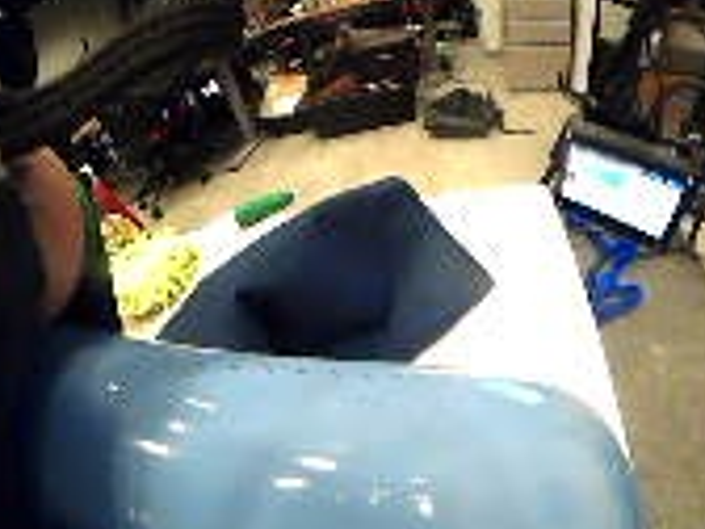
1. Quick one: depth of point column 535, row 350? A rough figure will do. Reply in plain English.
Relative to the camera, point column 535, row 350 sits at a depth of 20 centimetres.
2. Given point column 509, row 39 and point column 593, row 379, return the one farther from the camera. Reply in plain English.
For point column 509, row 39 versus point column 593, row 379, the deeper object is point column 509, row 39.
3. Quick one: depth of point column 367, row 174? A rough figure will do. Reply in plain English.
The distance between the lens and point column 367, row 174 is 159 centimetres.
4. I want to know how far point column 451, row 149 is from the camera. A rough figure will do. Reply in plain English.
The estimated depth of point column 451, row 149 from the camera is 144 centimetres.
